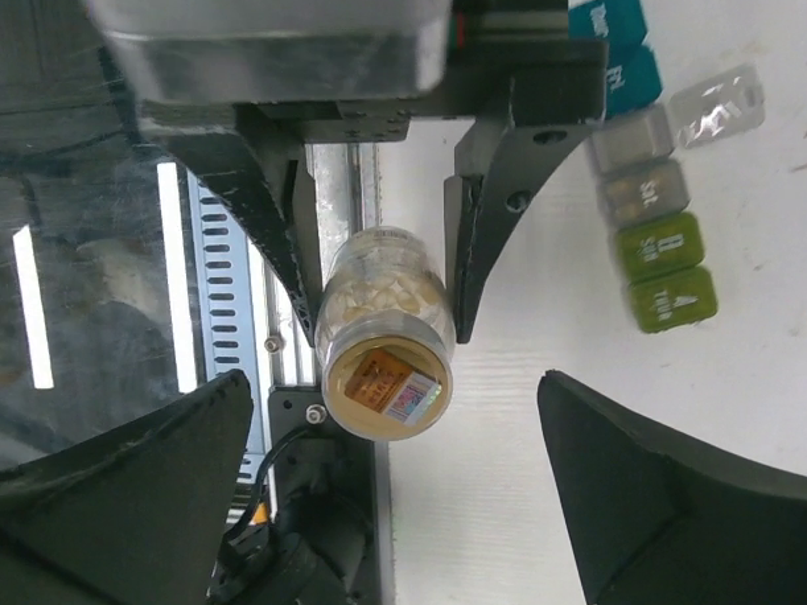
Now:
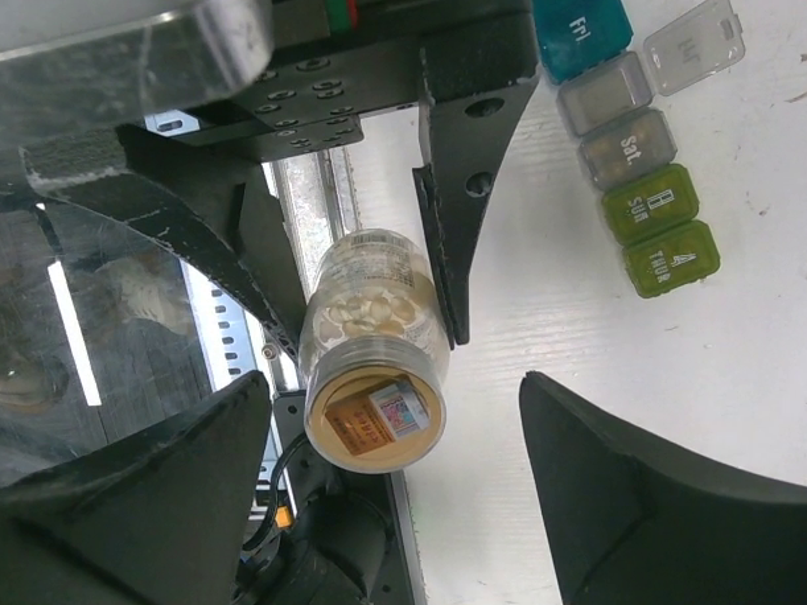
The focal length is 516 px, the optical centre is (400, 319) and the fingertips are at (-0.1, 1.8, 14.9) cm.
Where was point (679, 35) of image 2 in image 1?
[705, 96]
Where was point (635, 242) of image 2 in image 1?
[642, 280]
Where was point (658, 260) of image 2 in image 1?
[662, 299]
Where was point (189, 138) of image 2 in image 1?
[268, 110]
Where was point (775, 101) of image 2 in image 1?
[780, 168]
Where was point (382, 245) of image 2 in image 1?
[404, 241]
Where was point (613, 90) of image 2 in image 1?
[637, 137]
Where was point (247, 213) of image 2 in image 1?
[299, 188]
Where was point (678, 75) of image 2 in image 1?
[699, 133]
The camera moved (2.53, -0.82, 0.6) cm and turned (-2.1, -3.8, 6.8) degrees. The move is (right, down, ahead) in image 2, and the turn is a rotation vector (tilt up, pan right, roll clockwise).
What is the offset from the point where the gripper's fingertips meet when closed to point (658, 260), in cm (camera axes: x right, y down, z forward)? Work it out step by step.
Same point in image 1: (662, 299)
Lens distortion: small
With the camera's turn undone = (662, 299) rotated by (2.1, 3.8, -6.8) degrees = (702, 245)
Disparity in x = 702 − 658 = 44 px
Pixels from centre = 702 − 400 = 302 px
Depth = (focal length × move right − pixels from centre × move ahead) / disparity = (516 × 2.53 − 302 × 0.6) / 44 = (1305.48 − 181.2) / 44 = 1124.28 / 44 = 25.6 cm
Right of the camera = (x − centre x) × depth / focal length = (658 − 400) × 25.6 / 516 = 12.8 cm
Down from the camera = (y − centre y) × depth / focal length = (260 − 319) × 25.6 / 516 = -2.9 cm
Offset = (right, down, depth) − fingertips = (12.8, -2.9, 25.6) − (-0.1, 1.8, 14.9) = (12.9, -4.7, 10.7) cm
Would the fingertips close on that exact spot? no
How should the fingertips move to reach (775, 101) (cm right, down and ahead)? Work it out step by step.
Same point in image 1: (780, 168)
Lens distortion: small
With the camera's turn undone = (780, 168) rotated by (2.1, 3.8, -6.8) degrees = (818, 89)
Disparity in x = 818 − 775 = 43 px
Pixels from centre = 818 − 400 = 418 px
Depth = (focal length × move right − pixels from centre × move ahead) / disparity = (516 × 2.53 − 418 × 0.6) / 43 = (1305.48 − 250.8) / 43 = 1054.68 / 43 = 24.5 cm
Right of the camera ≈ 18.1 cm
Down from the camera ≈ -10.5 cm
Offset = (right, down, depth) − fingertips = (18.1, -10.5, 24.5) − (-0.1, 1.8, 14.9) = (18.2, -12.3, 9.6) cm
Would the fingertips close on that exact spot? no
